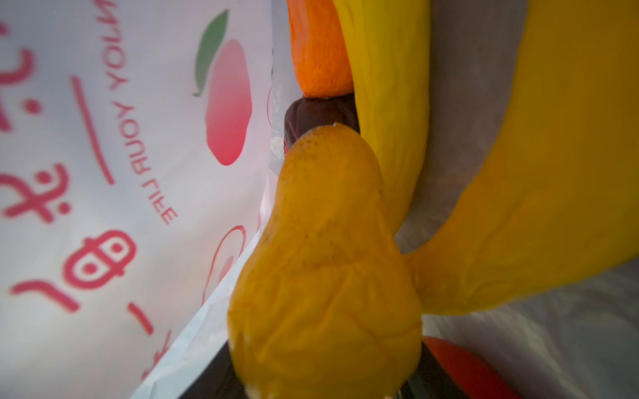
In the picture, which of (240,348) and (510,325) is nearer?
(240,348)

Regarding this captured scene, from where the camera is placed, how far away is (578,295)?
0.216 feet

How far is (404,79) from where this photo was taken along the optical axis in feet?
0.252

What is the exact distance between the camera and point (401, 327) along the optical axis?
0.172 feet

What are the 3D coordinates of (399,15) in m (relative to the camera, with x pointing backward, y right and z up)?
(-0.070, 0.024, 0.052)

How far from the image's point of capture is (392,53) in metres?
0.074

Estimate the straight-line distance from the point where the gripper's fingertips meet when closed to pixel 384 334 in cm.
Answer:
5.0

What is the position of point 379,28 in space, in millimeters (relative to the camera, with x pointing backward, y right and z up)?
(-72, 18, 49)

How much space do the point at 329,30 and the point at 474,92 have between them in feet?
0.201

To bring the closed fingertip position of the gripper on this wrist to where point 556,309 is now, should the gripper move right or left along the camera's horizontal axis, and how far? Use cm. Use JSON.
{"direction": "right", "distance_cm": 7.6}

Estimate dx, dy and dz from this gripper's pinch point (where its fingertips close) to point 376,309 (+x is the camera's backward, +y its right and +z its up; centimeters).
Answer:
(4.3, 1.3, 2.6)

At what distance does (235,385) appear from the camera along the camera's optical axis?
5.8 centimetres

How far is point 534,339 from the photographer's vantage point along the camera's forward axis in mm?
80

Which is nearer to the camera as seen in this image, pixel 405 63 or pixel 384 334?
pixel 384 334

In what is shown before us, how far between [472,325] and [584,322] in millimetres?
44

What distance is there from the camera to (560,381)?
2.99 inches

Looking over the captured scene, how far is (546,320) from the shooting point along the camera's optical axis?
0.247ft

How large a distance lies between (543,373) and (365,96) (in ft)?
0.371

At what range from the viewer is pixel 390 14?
0.070 meters

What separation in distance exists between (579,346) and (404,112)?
0.287 ft

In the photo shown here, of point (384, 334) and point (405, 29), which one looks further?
point (405, 29)

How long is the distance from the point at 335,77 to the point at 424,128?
45 mm

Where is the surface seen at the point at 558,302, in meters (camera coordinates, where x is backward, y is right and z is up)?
(-0.071, 0.074, -0.033)

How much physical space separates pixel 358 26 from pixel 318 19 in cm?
2.9
